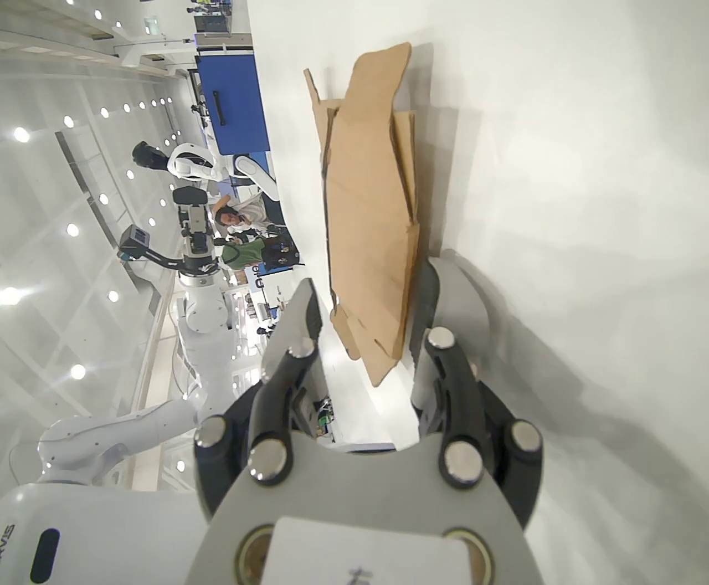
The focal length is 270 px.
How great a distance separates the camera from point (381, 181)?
11.2 cm

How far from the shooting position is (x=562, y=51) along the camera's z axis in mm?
60

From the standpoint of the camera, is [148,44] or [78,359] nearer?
[78,359]

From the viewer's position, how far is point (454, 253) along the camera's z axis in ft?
0.369

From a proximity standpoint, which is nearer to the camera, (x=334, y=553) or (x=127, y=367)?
(x=334, y=553)

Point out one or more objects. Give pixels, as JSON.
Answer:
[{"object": "carton", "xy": [364, 220]}]

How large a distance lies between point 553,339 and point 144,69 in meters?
8.214

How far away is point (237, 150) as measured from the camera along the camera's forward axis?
4.069 feet

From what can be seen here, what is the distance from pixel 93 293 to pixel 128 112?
4.031 m

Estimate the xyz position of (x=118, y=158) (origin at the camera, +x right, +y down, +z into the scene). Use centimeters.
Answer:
(-497.8, -250.8, 498.6)

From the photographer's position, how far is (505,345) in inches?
3.85

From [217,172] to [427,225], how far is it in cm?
241.2

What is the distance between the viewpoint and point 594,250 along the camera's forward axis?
65 millimetres

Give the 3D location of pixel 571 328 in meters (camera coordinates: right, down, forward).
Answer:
(0.059, 0.013, 0.074)

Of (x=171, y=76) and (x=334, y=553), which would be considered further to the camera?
(x=171, y=76)

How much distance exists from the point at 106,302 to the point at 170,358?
5.021 ft

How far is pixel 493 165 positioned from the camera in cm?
8.6

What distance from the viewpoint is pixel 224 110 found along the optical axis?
1135 millimetres
